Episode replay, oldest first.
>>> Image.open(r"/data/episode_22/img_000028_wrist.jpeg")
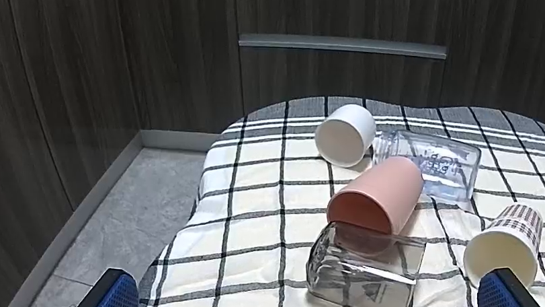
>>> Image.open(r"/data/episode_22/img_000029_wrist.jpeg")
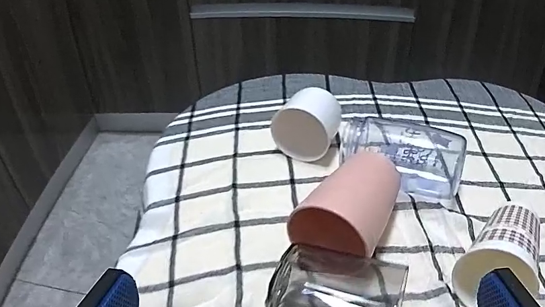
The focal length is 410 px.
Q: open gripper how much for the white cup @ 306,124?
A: 2.6 inches
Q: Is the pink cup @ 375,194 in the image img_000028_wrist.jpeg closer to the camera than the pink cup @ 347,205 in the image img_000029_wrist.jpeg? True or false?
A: false
